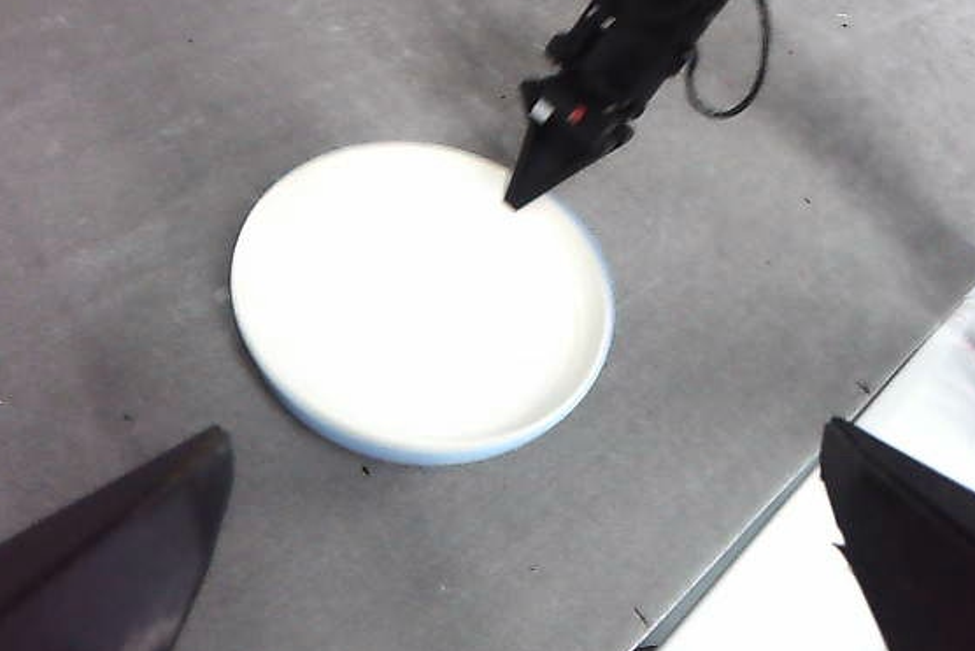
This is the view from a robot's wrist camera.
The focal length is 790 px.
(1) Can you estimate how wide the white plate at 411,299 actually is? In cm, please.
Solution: 22.0
